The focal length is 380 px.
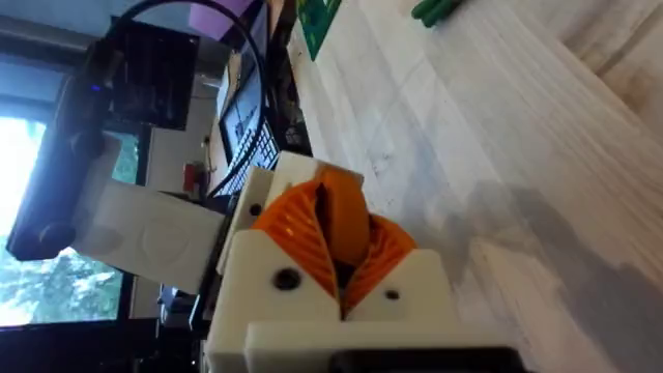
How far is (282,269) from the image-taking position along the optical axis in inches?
5.83

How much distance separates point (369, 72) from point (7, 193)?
3307 millimetres

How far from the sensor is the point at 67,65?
295.1cm

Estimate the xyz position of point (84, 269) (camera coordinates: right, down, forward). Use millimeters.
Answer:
(-1731, 612, 2603)

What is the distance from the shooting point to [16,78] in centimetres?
279.4

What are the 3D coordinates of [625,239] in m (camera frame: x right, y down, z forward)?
(0.161, 0.033, 0.211)

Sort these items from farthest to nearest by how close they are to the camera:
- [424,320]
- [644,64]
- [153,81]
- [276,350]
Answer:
[153,81] → [644,64] → [424,320] → [276,350]

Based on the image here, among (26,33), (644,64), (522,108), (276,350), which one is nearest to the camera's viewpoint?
(276,350)

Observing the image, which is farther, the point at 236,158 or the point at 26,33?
the point at 26,33

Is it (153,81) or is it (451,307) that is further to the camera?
(153,81)

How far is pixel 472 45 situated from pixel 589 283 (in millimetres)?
211

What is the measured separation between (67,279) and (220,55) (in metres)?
1.807

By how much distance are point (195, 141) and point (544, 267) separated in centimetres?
273.7

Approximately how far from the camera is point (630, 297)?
0.206m

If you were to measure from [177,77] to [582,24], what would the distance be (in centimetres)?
200.6

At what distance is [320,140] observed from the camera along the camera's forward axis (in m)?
0.604

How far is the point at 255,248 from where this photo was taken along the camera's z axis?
0.517 feet

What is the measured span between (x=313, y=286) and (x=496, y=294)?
196mm

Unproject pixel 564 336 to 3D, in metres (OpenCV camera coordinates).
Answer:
(0.142, 0.097, 0.235)

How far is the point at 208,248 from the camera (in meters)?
0.258

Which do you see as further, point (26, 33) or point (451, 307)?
point (26, 33)

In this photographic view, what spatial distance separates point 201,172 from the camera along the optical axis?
2146mm

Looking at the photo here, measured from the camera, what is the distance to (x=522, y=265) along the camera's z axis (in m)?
0.266
